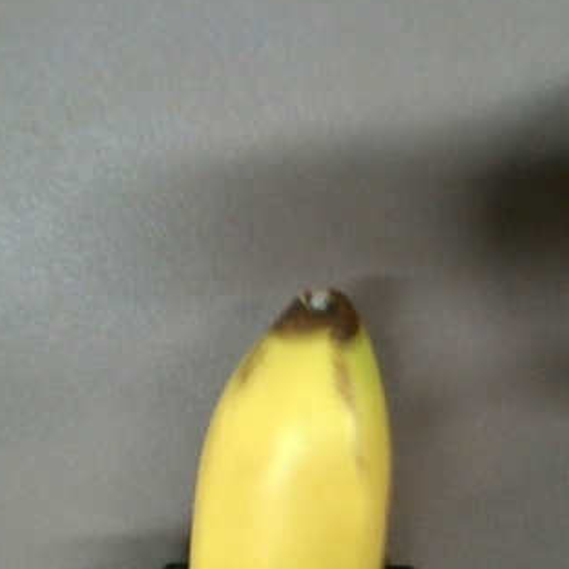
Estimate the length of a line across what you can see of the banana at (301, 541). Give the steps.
Actual size ≈ 3.8 cm
Edge pixels: (192, 536), (384, 546)
Apparent size = √((384 − 192)² + (546 − 536)²) = 192 px
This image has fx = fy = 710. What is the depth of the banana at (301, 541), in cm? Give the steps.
Distance from the camera = focal length × actual size / apparent size = 710 × 3.8 / 192 = 14.1 cm
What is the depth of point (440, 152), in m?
0.14
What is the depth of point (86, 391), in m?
0.16
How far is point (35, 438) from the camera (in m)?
0.16
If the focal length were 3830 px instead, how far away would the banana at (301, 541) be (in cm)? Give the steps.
Distance from the camera = focal length × actual size / apparent size = 3830 × 3.8 / 192 = 75.8 cm
